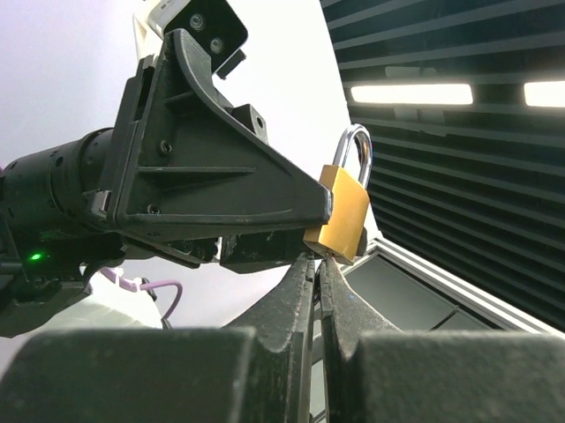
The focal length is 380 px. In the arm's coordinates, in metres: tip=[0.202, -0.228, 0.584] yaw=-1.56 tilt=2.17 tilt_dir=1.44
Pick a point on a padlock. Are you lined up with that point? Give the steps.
Padlock: pixel (332, 240)
Where the gripper would land if lowered vertically: (315, 260)
Gap right in the picture ~ 0.001 m
Gap up in the picture ~ -0.009 m (measured parallel to the ground, though from here the point appears above the landing spot)
Picture right, in the arm's axes = (cos(yaw), sin(yaw)) = (cos(-1.56), sin(-1.56)) = (0.011, -1.000)
Picture up, in the arm's axes = (-sin(yaw), cos(yaw)) = (1.000, 0.011)
Move = gap right * picture right + gap up * picture up = 0.001 * (0.011, -1.000) + (-0.009) * (1.000, 0.011) = (-0.009, -0.001) m
New position = tip + move = (0.202, -0.228) + (-0.009, -0.001) = (0.193, -0.229) m
Distance to move = sqrt((-0.009)**2 + (-0.001)**2) = 0.009 m
Lined up (within 0.02 m)? 0.009 < 0.02, so yes
